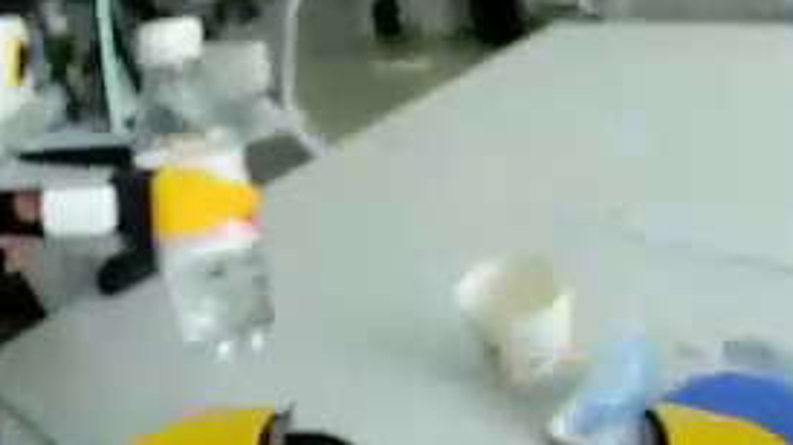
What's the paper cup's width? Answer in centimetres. 6 cm
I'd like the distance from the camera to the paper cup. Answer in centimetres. 40 cm
